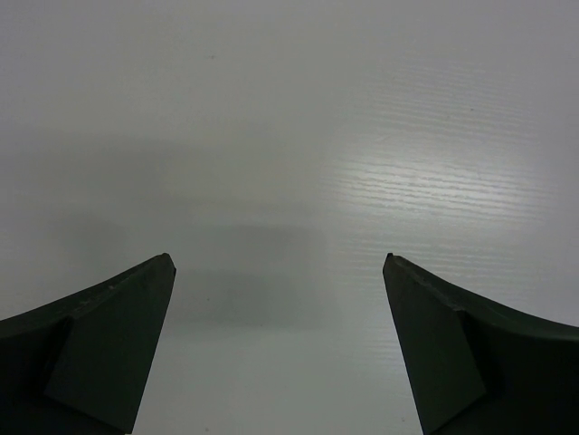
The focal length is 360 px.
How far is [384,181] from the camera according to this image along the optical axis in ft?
0.77

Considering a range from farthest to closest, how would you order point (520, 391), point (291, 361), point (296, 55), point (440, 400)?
1. point (291, 361)
2. point (296, 55)
3. point (440, 400)
4. point (520, 391)

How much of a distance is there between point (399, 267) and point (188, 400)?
19.8cm

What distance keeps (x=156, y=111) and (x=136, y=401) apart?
0.17m

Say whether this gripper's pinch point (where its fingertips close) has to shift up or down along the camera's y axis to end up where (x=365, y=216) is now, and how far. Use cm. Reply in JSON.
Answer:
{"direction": "up", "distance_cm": 2.0}

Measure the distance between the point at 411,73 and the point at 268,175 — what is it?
114 millimetres

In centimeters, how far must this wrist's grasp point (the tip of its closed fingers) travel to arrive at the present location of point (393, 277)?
4.7

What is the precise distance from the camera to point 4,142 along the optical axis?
0.23 meters

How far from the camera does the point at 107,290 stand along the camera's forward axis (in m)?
0.10

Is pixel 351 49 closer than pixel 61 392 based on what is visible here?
No

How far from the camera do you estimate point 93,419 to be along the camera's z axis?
0.294 feet

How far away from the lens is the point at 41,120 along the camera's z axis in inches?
8.93

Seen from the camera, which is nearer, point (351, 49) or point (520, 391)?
point (520, 391)

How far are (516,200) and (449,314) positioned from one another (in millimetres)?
192

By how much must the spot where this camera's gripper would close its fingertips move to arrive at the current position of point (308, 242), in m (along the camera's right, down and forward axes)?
(0.017, -0.002, 0.089)

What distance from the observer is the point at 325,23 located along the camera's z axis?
22.5 centimetres

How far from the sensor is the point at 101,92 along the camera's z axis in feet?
0.74

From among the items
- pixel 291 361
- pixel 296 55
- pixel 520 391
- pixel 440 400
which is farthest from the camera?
pixel 291 361

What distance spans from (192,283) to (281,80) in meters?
0.15

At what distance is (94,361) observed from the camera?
9.0cm

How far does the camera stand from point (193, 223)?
0.773 ft

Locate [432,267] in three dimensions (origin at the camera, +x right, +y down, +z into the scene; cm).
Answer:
(9.6, 3.4, 24.2)

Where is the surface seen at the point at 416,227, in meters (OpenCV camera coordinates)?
(0.084, 0.007, 0.239)

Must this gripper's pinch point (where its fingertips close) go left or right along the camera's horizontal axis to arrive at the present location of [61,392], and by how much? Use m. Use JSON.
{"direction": "left", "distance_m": 0.044}

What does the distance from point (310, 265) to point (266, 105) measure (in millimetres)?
109

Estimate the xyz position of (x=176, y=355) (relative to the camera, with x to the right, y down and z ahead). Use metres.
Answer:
(-0.081, 0.095, 0.244)

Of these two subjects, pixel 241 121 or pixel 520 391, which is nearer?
pixel 520 391
